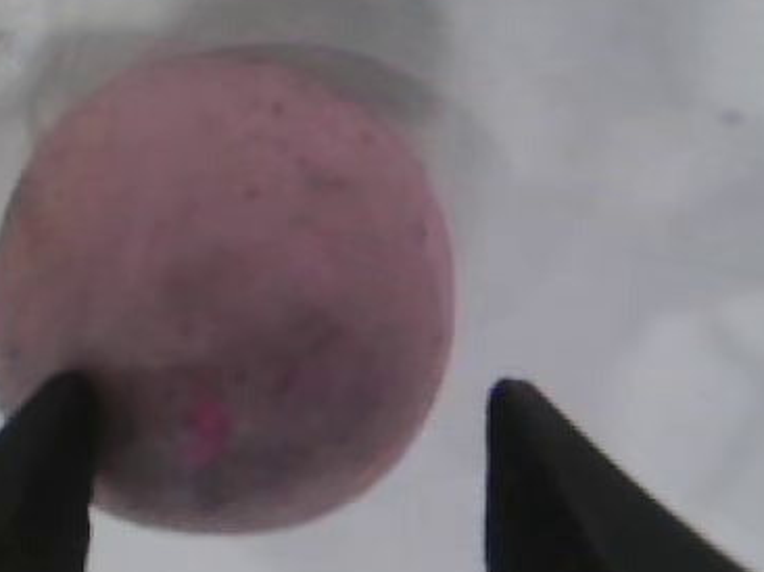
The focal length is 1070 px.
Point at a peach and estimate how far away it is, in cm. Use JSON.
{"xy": [218, 278], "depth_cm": 11.8}
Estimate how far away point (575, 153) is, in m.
0.150
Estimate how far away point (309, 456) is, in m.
0.123
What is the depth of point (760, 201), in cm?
15.1
